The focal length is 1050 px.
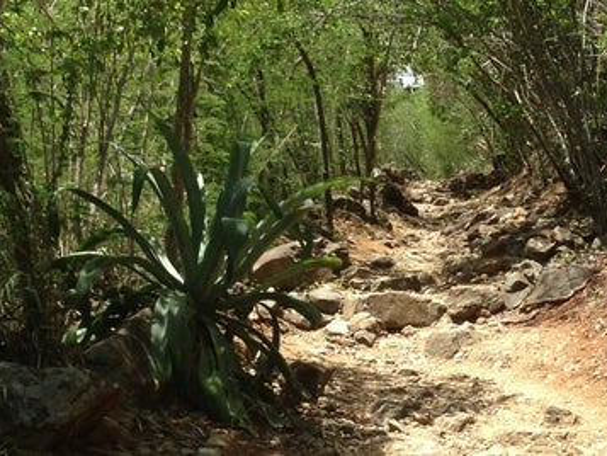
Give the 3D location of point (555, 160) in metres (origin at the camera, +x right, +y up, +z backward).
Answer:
(2.87, 0.77, -11.79)

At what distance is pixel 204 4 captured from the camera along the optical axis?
20.8 feet

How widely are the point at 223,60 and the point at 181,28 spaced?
11.1ft

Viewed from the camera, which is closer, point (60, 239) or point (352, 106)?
point (60, 239)

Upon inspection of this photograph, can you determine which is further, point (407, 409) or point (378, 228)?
point (378, 228)

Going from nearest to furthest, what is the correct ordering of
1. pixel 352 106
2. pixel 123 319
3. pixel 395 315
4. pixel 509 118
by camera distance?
pixel 123 319, pixel 395 315, pixel 509 118, pixel 352 106

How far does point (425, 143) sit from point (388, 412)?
92.9 feet

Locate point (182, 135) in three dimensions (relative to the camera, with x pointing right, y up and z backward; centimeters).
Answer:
(-78, 60, -682)

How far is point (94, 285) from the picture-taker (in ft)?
18.2

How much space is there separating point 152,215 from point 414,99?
19.2m

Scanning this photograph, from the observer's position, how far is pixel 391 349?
8.12 meters

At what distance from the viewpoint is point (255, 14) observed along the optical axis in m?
9.82

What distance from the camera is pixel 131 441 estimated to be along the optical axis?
14.9 ft

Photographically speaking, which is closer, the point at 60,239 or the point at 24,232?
the point at 24,232

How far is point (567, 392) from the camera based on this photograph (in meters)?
6.48

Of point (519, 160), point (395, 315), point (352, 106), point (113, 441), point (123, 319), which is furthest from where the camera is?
point (519, 160)

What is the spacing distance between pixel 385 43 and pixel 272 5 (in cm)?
452

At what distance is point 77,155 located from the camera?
20.7ft

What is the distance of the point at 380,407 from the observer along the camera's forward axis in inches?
236

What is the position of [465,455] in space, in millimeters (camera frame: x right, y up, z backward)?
(812, -1143, -5226)

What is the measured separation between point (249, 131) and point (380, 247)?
8.47 ft

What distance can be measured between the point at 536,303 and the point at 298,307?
3.72m

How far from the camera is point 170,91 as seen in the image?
9.16 metres
